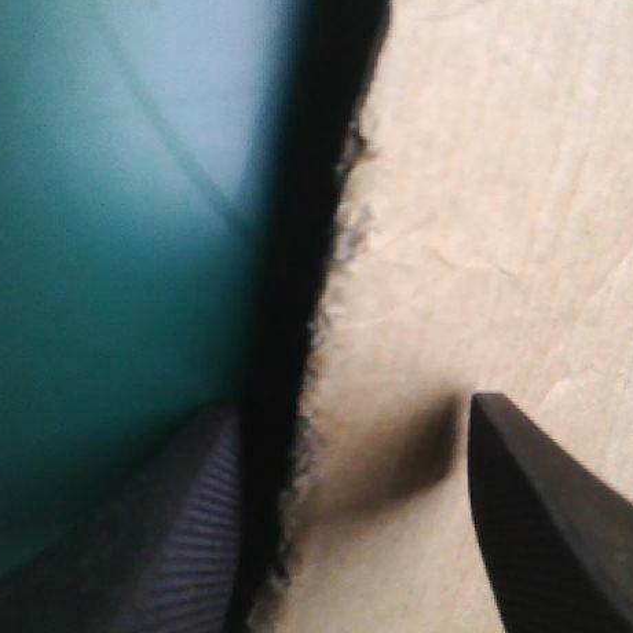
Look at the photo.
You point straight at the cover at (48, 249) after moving 0.045 m left and 0.039 m up.
